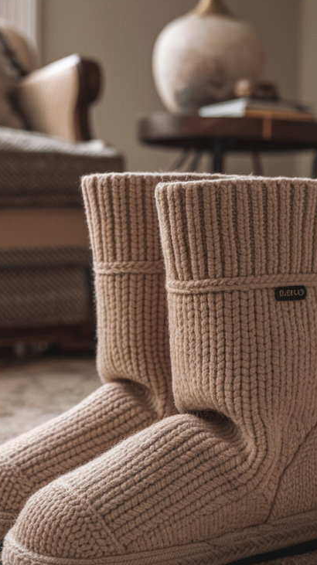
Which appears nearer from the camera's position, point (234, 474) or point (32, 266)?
point (234, 474)

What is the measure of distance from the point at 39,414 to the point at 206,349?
0.56 meters

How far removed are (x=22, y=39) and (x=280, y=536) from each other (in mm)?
1803

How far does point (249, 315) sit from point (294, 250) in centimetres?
6

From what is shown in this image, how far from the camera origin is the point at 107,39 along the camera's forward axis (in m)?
2.68

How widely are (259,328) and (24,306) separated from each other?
1.01 meters

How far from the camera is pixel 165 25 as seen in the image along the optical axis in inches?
109

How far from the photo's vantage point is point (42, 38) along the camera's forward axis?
2563 mm

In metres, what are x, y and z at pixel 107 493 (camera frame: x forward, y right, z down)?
(0.53, -0.04, 0.15)

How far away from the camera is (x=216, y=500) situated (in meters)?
0.56

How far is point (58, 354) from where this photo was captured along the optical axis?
1675mm

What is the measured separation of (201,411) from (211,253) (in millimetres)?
137

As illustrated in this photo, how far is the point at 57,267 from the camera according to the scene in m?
1.55

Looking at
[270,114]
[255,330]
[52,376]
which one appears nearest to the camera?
[255,330]

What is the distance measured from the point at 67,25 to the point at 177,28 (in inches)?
29.4

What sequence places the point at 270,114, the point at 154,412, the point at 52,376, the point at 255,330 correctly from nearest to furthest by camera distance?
the point at 255,330
the point at 154,412
the point at 52,376
the point at 270,114

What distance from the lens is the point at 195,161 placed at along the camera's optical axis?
2026 millimetres

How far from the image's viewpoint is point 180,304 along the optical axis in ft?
1.95

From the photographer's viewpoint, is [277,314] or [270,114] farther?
[270,114]

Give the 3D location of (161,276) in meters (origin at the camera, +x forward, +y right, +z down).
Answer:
(0.67, 0.00, -0.01)

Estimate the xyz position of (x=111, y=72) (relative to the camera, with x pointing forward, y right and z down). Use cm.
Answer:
(271, -16, -74)

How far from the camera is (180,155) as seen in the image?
2830 mm

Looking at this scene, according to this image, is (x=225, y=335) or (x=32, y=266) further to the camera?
(x=32, y=266)
